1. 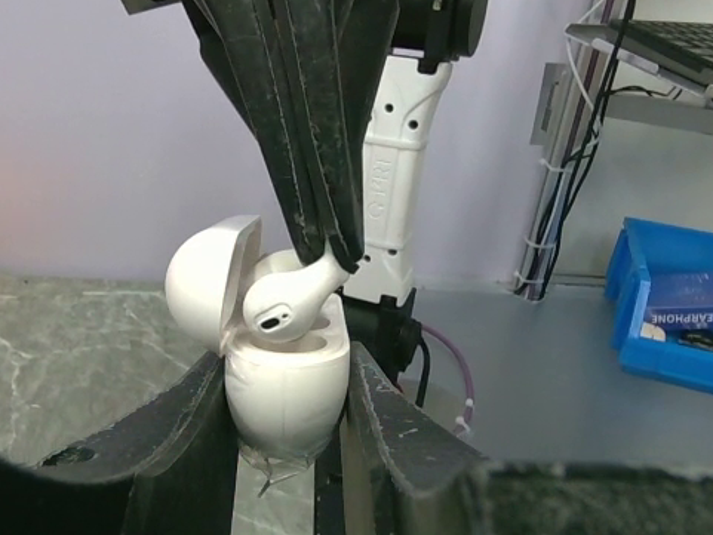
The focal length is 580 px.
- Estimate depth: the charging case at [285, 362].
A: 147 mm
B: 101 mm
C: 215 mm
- B
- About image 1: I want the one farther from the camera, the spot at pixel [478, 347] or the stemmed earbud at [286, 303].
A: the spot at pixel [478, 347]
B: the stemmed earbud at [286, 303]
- A
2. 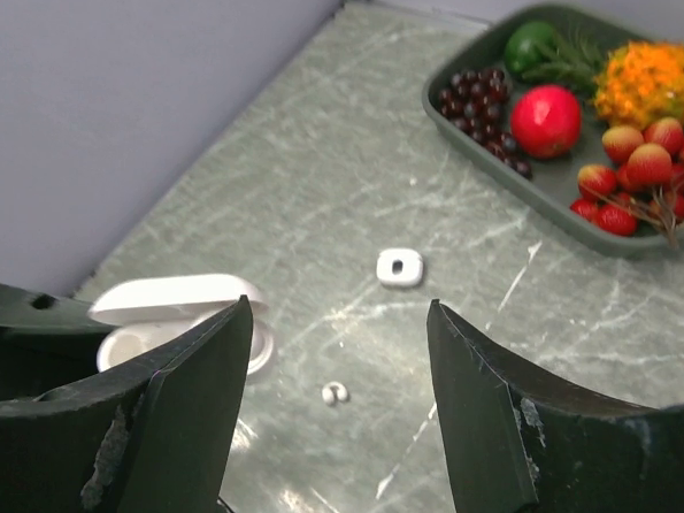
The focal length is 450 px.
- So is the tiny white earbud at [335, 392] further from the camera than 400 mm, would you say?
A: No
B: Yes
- B
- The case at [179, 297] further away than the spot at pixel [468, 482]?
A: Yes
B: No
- A
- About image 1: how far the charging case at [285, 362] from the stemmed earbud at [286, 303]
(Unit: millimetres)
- 10 mm
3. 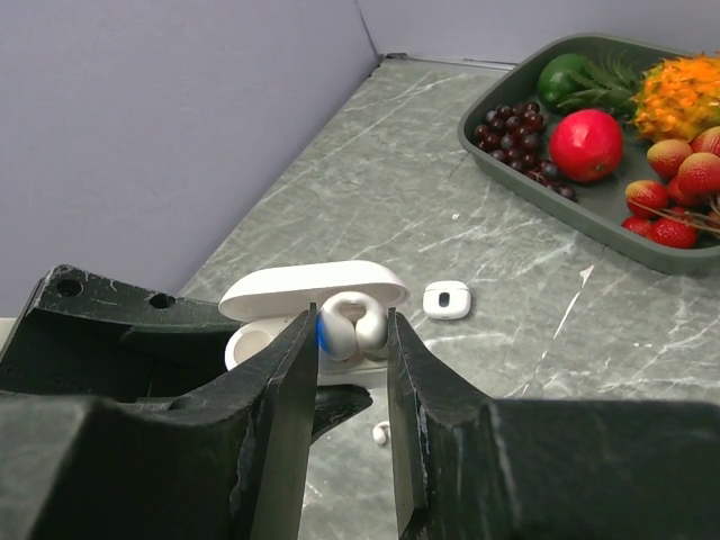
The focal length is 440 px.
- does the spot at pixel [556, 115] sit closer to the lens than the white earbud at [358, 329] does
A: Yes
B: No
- B
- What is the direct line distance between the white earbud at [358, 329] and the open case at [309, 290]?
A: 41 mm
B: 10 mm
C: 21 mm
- C
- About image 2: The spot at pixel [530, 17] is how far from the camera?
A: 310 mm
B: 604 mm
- B
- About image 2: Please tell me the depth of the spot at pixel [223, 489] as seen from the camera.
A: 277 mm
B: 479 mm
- B
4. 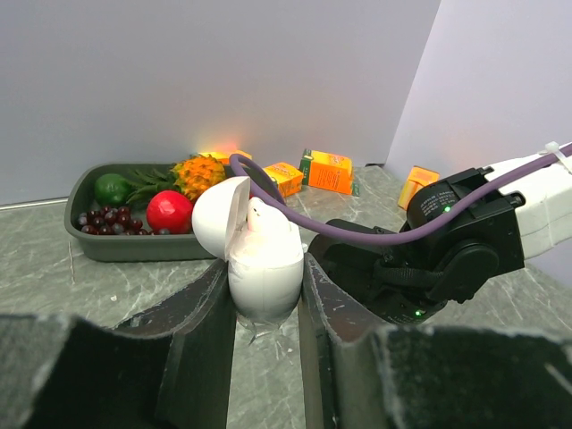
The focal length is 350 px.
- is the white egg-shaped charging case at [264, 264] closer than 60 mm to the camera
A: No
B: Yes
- A
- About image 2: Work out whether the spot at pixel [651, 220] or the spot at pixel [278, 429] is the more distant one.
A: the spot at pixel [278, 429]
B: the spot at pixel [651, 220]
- A
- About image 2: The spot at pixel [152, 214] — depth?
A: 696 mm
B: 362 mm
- A
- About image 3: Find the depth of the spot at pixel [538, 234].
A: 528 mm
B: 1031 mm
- A
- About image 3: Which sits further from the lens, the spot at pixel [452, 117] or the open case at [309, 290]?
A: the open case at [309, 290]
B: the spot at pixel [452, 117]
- B
